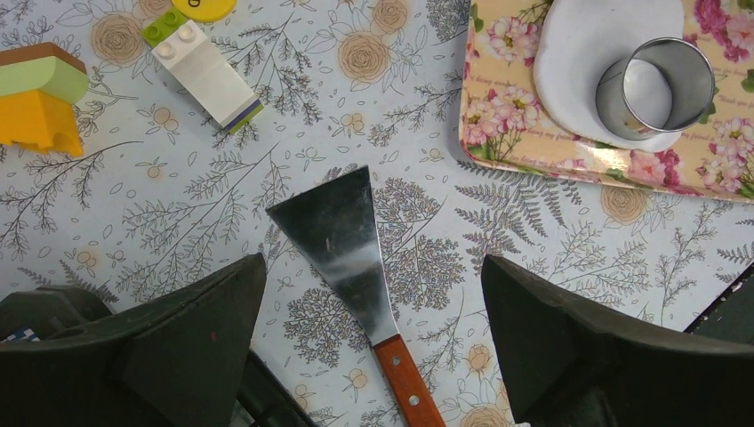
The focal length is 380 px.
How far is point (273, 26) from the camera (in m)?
0.291
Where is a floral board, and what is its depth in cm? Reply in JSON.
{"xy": [514, 140], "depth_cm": 30.0}
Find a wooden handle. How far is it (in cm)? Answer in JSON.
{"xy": [414, 400], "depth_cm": 27.3}
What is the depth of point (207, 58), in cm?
23.9
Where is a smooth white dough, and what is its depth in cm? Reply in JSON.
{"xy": [595, 31], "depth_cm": 29.6}
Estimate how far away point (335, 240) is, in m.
0.288
